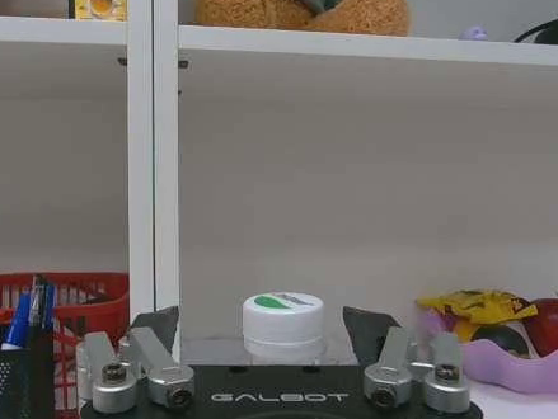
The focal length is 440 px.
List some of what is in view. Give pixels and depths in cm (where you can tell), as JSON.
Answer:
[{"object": "blue-capped pen", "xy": [19, 320], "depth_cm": 31.1}, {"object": "pink bowl", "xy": [549, 363], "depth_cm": 46.3}, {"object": "white-capped bottle", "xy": [282, 325]}]

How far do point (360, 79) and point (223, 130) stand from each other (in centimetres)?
18.2

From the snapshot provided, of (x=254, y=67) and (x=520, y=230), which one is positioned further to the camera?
(x=520, y=230)

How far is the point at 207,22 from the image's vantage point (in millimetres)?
338

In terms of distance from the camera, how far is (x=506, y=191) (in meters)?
0.624

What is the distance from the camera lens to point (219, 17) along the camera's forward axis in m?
0.335

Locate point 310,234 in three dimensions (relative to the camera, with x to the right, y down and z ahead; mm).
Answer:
(39, 30, 568)

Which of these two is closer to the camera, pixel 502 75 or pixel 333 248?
pixel 502 75

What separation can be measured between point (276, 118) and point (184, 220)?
6.63 inches

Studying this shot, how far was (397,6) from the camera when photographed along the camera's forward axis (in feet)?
1.274

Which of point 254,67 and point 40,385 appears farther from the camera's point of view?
point 254,67

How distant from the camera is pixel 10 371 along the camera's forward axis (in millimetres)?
292

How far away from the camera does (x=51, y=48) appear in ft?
1.011

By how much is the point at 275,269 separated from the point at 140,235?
265mm

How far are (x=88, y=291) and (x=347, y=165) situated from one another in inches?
13.58

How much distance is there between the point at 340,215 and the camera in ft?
1.885

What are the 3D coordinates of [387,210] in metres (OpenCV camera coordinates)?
(0.139, 0.000, 0.588)

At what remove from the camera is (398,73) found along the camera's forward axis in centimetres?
40.8
